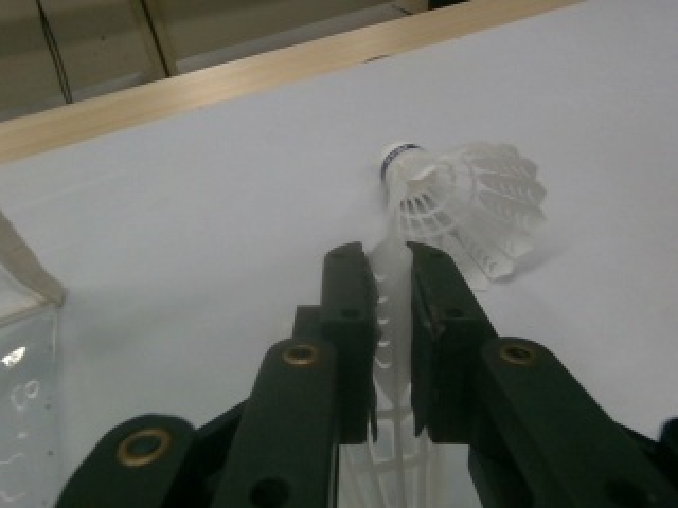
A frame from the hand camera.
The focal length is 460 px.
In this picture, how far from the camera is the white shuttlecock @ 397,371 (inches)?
around 3.7 inches

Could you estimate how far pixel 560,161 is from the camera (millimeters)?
around 240 millimeters

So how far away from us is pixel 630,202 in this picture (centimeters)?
around 21.7 centimeters

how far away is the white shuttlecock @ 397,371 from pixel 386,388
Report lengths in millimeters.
around 4 millimeters

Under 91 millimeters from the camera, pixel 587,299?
no

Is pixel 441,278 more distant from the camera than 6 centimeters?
yes

